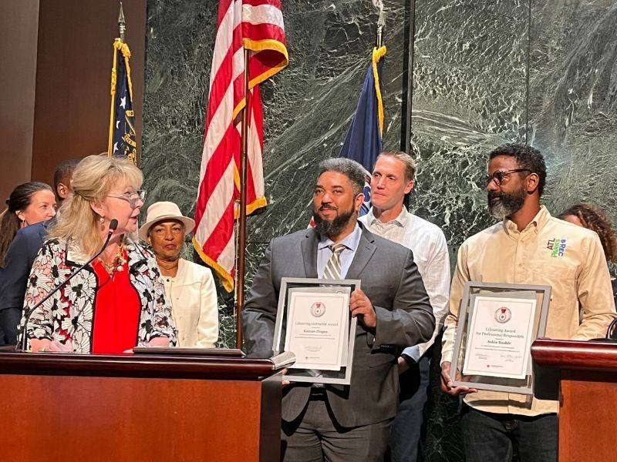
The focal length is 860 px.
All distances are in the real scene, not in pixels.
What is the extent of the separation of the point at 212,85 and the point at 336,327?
9.26 feet

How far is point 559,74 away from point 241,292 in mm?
2503

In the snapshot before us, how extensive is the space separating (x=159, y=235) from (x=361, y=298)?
167 centimetres

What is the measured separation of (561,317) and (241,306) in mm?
2371

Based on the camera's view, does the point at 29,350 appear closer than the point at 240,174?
Yes

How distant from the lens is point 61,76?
702 cm

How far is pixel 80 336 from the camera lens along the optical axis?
321cm

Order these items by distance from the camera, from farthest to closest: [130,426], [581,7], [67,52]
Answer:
1. [67,52]
2. [581,7]
3. [130,426]

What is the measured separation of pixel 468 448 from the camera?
3969mm

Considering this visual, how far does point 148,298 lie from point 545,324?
1634mm

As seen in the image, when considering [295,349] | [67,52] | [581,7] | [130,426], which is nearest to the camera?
[130,426]

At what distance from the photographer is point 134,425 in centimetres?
255

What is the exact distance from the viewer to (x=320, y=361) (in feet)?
11.9

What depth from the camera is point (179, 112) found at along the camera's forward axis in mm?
6383

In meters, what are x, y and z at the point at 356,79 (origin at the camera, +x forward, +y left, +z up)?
(5.97, -0.34, 1.06)

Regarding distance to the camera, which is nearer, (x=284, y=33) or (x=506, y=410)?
(x=506, y=410)

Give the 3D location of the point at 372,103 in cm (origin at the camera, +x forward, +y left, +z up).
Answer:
(566, -43, 84)

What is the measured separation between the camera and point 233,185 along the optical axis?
584 cm

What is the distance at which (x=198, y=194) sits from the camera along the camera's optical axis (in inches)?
235

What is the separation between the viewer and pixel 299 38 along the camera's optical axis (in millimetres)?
6137

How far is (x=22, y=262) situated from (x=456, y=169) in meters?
2.75

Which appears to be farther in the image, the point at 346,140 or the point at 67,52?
the point at 67,52

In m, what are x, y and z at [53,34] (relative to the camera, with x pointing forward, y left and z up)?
(7.08, 2.11, 1.63)
